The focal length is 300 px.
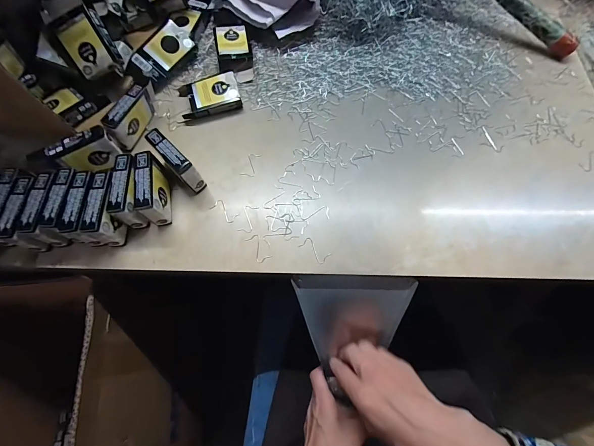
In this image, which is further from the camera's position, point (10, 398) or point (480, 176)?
point (10, 398)

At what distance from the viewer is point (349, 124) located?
0.423 metres

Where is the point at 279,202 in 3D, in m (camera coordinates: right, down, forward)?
(-0.023, -0.026, 0.380)

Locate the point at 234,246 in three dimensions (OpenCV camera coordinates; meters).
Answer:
(-0.076, 0.028, 0.359)

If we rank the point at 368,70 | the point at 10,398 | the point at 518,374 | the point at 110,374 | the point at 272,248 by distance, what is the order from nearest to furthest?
1. the point at 272,248
2. the point at 110,374
3. the point at 368,70
4. the point at 10,398
5. the point at 518,374

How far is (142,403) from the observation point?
0.464 metres

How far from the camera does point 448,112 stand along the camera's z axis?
0.425 meters

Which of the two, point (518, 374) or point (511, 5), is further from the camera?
point (518, 374)

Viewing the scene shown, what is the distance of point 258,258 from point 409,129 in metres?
0.274

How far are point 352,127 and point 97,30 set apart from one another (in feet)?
1.161

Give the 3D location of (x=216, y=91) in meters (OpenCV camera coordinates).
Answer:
(-0.114, -0.187, 0.420)

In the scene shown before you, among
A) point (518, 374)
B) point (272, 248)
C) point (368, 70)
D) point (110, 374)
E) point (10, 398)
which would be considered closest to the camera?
point (272, 248)

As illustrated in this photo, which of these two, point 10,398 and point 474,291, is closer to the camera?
point 10,398

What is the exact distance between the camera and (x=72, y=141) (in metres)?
0.352

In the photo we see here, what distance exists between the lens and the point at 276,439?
44.7 cm

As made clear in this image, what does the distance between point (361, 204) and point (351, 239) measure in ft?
0.163

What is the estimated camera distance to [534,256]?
0.344 meters

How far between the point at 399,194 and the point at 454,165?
87 mm

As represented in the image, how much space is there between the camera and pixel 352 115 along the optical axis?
429 millimetres

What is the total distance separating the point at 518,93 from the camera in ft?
1.428

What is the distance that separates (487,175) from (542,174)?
7.2 cm

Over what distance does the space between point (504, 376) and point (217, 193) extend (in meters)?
0.941

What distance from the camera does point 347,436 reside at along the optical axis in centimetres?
33.9
